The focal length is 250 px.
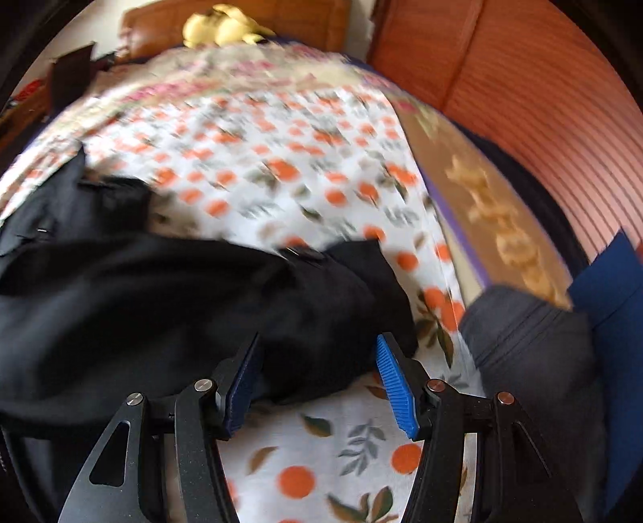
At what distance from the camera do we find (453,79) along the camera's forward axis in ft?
1.57

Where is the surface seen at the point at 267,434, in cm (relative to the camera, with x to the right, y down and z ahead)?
(-2.8, 8.0, 10.4)

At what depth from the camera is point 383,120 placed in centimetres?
29.1

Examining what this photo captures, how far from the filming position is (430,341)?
143 millimetres

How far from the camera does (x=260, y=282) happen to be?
13.7cm

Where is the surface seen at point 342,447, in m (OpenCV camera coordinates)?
(0.009, 0.088, 0.106)

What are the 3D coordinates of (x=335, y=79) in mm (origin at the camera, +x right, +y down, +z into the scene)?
(23, -384, 392)

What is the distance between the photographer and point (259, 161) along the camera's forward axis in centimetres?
22.2

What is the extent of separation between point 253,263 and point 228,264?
15 mm

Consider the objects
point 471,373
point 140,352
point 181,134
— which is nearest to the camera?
point 140,352

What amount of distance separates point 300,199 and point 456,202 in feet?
0.50

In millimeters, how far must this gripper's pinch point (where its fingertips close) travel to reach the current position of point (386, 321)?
33

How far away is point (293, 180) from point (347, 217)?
2.42 inches

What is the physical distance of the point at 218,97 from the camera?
1.082 feet

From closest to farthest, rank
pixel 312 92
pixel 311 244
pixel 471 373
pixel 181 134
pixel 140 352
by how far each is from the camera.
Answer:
1. pixel 140 352
2. pixel 471 373
3. pixel 311 244
4. pixel 181 134
5. pixel 312 92

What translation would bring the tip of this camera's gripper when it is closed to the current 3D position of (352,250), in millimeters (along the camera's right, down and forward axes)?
(16, -50, 25)

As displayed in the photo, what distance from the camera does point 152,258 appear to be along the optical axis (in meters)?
0.12

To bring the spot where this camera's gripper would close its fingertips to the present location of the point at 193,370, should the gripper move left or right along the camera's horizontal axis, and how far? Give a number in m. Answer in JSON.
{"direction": "left", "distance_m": 0.068}

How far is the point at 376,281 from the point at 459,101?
67.2cm

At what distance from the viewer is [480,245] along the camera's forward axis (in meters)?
0.19

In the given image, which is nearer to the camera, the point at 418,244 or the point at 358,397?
the point at 358,397

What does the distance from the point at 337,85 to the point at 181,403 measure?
50.0cm

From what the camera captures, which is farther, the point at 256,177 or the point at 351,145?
the point at 351,145

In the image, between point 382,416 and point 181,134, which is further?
point 181,134

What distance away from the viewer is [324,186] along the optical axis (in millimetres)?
211

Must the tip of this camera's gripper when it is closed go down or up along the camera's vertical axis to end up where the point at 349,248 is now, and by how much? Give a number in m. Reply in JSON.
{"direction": "up", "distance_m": 0.051}

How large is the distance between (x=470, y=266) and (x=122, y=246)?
25.3cm
